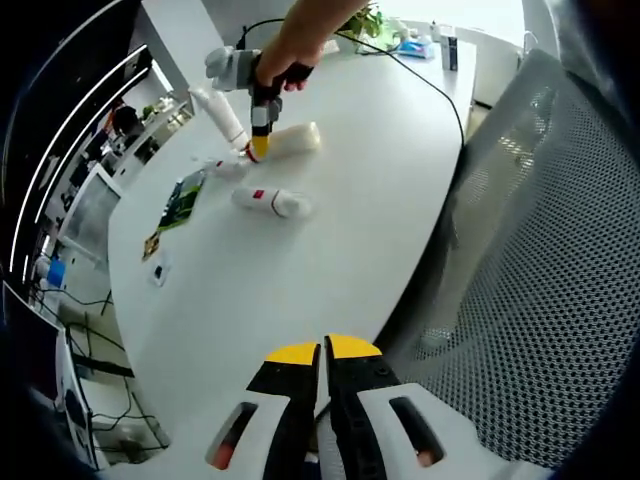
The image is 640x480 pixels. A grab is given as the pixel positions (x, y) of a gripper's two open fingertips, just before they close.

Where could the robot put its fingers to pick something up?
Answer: [[249, 226], [273, 184]]

